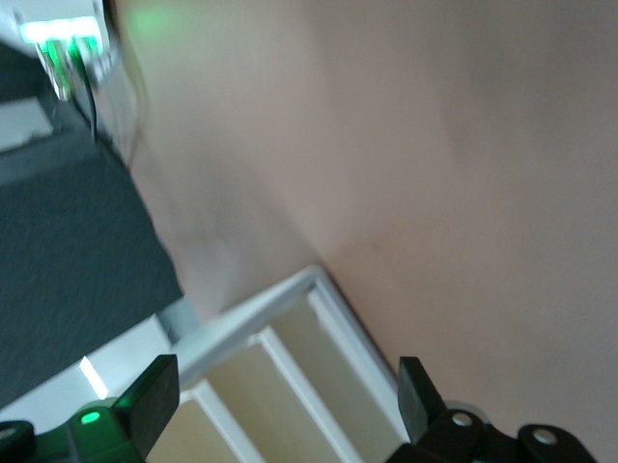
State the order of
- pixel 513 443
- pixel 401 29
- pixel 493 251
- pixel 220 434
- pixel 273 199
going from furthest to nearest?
pixel 273 199 > pixel 220 434 > pixel 493 251 > pixel 401 29 > pixel 513 443

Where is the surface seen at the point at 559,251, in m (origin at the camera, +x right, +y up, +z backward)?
(0.140, -0.009, -0.211)

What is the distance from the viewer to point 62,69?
51.8 centimetres

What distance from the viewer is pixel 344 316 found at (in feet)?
1.222

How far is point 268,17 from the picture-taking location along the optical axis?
28.0 centimetres

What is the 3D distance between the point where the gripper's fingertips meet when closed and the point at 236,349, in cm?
15.6

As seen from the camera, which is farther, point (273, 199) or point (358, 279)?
point (273, 199)

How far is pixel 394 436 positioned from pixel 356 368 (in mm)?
76

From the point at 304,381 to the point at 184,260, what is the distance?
0.399 metres

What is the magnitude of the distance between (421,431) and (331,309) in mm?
255

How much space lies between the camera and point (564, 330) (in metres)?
0.230

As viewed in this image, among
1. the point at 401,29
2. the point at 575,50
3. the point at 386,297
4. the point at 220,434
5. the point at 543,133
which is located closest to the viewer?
the point at 575,50

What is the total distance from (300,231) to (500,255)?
19.0 cm

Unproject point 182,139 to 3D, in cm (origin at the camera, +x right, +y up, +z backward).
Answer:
(-16.0, 11.9, -45.9)

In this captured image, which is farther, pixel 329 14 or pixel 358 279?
pixel 358 279

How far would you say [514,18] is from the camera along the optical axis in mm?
177

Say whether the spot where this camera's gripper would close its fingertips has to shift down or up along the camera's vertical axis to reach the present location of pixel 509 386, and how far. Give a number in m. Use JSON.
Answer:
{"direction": "down", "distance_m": 0.051}

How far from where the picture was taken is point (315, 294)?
365 millimetres

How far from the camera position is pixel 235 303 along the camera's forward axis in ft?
1.901

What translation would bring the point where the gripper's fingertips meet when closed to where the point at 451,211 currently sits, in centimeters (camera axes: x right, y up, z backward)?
(10.3, 7.8, -8.3)

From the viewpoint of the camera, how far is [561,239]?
20.7 cm

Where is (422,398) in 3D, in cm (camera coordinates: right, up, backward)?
(3.5, -5.2, -11.9)

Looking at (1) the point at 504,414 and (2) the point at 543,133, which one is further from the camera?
(1) the point at 504,414

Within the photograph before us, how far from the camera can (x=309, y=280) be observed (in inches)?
14.20

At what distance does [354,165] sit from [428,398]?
19.9 centimetres

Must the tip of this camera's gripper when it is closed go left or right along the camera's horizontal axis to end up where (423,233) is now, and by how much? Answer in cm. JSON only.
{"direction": "right", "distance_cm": 9.1}

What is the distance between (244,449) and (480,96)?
0.950 feet
